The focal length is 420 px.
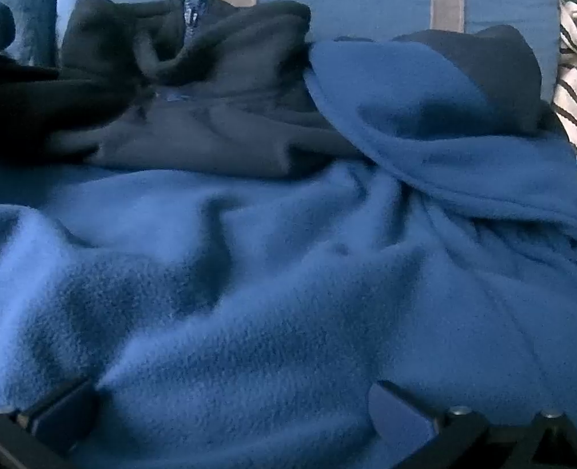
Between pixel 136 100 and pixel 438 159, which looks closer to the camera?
pixel 438 159

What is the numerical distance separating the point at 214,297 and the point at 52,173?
169 mm

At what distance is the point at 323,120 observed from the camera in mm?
288

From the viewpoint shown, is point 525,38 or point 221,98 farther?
point 525,38

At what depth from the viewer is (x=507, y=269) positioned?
0.217 meters

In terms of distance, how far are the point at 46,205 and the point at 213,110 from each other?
13.3cm

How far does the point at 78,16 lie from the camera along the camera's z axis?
0.288 m

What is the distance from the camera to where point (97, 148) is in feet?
0.885

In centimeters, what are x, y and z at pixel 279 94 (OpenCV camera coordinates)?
(-0.4, -9.7, 28.5)

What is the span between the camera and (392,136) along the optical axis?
245 mm

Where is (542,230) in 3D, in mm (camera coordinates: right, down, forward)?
(158, -7, 230)

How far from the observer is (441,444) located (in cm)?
7.3

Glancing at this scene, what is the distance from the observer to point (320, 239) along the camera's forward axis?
227 millimetres

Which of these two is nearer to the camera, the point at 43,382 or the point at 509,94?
the point at 43,382

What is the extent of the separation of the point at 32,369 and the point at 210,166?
0.582 feet

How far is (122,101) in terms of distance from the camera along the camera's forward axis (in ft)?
0.989

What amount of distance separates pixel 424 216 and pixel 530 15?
36.1 centimetres

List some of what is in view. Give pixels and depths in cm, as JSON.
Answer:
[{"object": "zipped navy collar", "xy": [190, 39], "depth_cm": 30.3}, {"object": "bright blue fleece pullover", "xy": [238, 251], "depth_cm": 20.6}]
